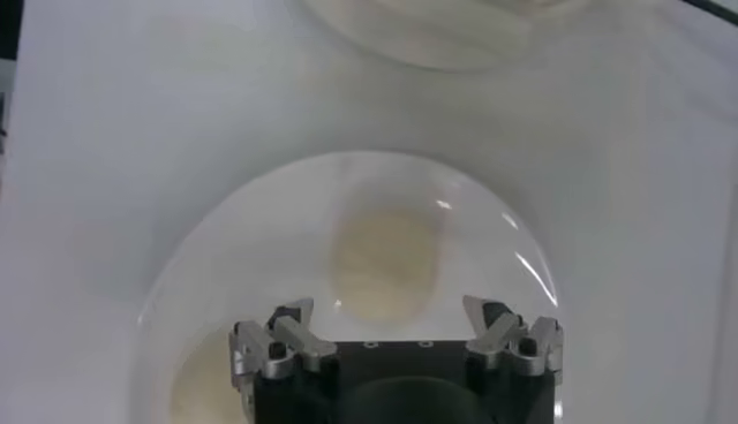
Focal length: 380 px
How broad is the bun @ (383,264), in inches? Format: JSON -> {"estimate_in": 3.0}
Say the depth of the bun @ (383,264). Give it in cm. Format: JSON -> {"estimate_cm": 27.4}
